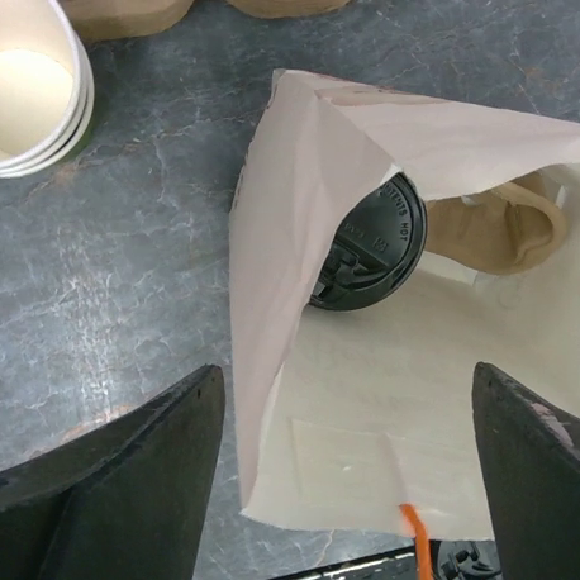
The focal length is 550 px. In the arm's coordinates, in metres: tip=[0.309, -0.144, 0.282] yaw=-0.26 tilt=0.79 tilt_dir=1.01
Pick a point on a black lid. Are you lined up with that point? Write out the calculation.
Black lid: pixel (376, 250)
Where the gripper would land if lowered straight down: (243, 283)
Gap right in the image ≈ 0.055 m
Gap up in the image ≈ 0.028 m
Image right, in the arm's axes = (cos(yaw), sin(yaw)) = (cos(-0.26), sin(-0.26)) = (0.966, -0.257)
Image up, in the arm's axes = (-sin(yaw), cos(yaw)) = (0.257, 0.966)
Move = gap right × image right + gap up × image up = 0.055 × (0.966, -0.257) + 0.028 × (0.257, 0.966) = (0.060, 0.013) m
Goal = tip + move = (0.309, -0.144) + (0.060, 0.013) = (0.369, -0.131) m
Distance to move = √(0.060² + 0.013²) = 0.061 m
Lined up (within 0.02 m)? 0.061 ≥ 0.02, so no
